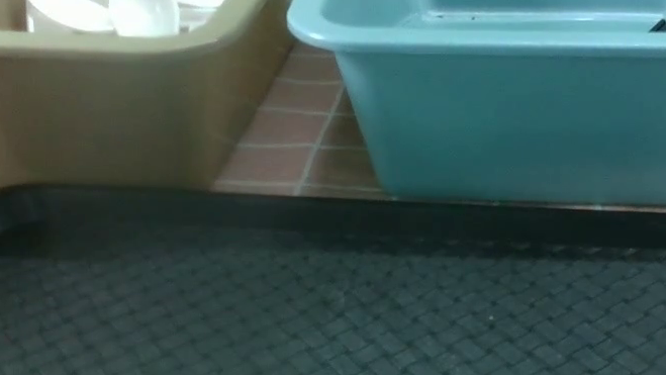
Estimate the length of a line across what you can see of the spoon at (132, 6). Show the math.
Real size ≈ 4.5 cm
Endpoints: (107, 6), (177, 6)
Size in the image = 177 − 107 = 70 px
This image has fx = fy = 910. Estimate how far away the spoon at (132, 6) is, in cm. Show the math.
Distance from the camera = focal length × real size / size in the image = 910 × 4.5 / 70 = 58.5 cm
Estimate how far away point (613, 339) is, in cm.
35.9
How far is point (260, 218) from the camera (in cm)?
41.9
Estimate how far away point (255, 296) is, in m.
0.381
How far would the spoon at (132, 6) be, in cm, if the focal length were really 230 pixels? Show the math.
Distance from the camera = focal length × real size / size in the image = 230 × 4.5 / 70 = 14.8 cm
